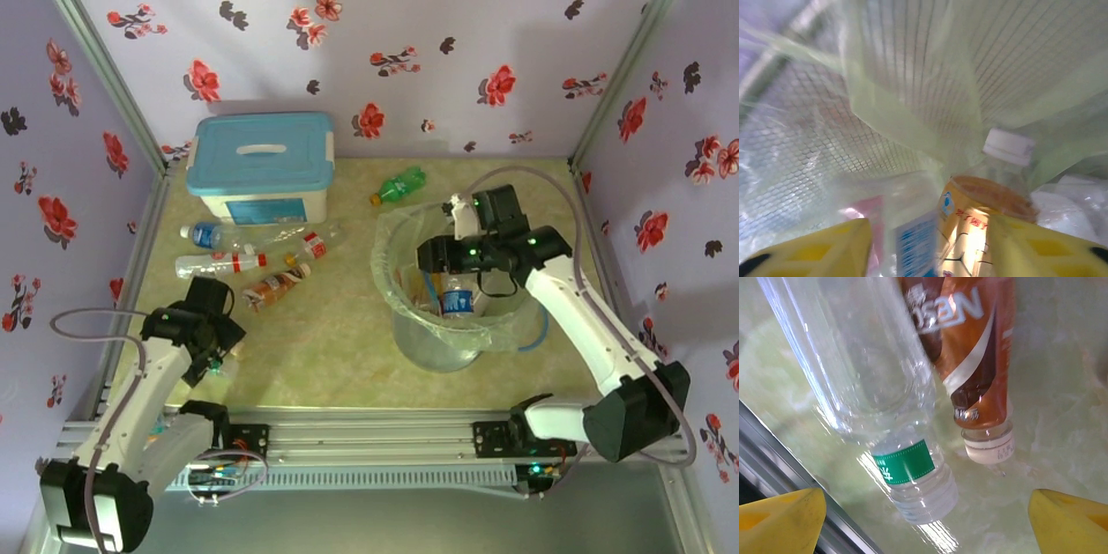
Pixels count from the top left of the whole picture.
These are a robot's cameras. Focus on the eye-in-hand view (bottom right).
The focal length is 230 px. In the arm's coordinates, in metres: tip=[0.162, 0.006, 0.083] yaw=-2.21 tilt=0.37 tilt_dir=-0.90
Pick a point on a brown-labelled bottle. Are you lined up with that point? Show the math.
Brown-labelled bottle: at (978, 363)
Going straight down, the gripper lands at: (921, 463)
Error right in the image ≈ 0.028 m
Error up in the image ≈ 0.052 m
Image right, in the arm's axes = (cos(yaw), sin(yaw)) = (cos(-2.21), sin(-2.21)) = (-0.597, -0.803)
Image up, in the arm's axes = (-sin(yaw), cos(yaw)) = (0.803, -0.597)
Move = error right · image right + error up · image up = 0.028 · (-0.597, -0.803) + 0.052 · (0.803, -0.597) = (0.025, -0.054) m
New position = tip + move = (0.162, 0.006) + (0.025, -0.054) = (0.187, -0.048) m
Distance to move = √(0.025² + (-0.054)²) = 0.060 m
Lined up (within 0.02 m)? 0.060 ≥ 0.02, so no
